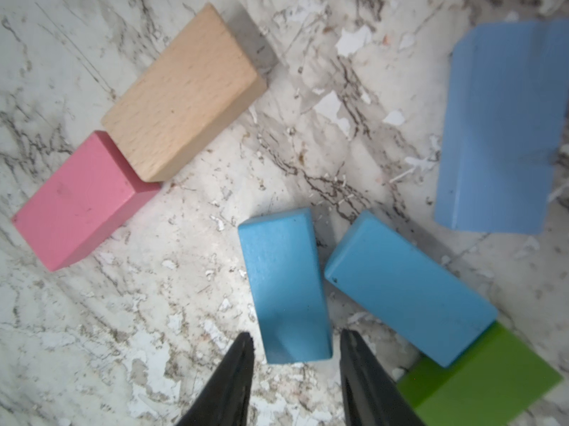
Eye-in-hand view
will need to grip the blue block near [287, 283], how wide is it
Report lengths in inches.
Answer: Somewhere near 1.1 inches.
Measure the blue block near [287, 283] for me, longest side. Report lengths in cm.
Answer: Best guess, 5.9 centimetres.
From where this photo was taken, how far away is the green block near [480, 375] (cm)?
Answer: Somewhere near 8.9 centimetres.
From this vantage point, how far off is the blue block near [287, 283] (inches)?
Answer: Looks like 3.7 inches.
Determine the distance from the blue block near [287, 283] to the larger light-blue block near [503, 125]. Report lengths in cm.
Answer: Roughly 8.9 centimetres.
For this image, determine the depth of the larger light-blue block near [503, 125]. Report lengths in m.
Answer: Close to 0.077 metres.
